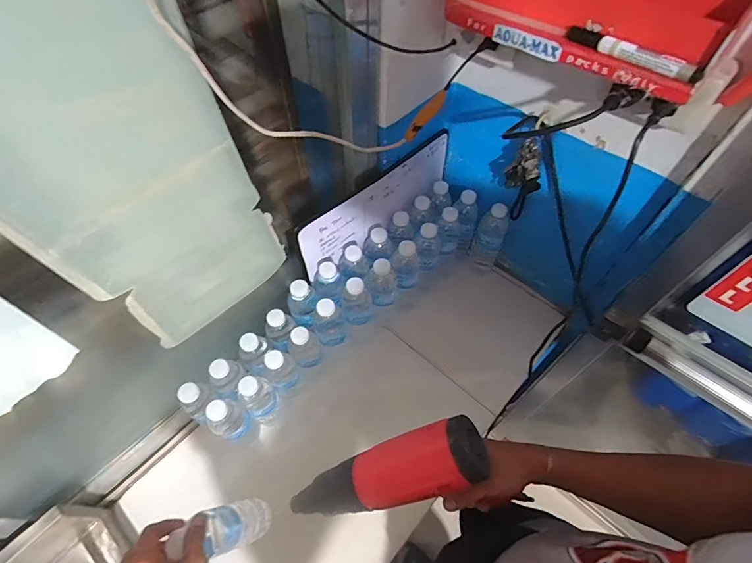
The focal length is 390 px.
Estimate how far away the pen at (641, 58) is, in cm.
39.5
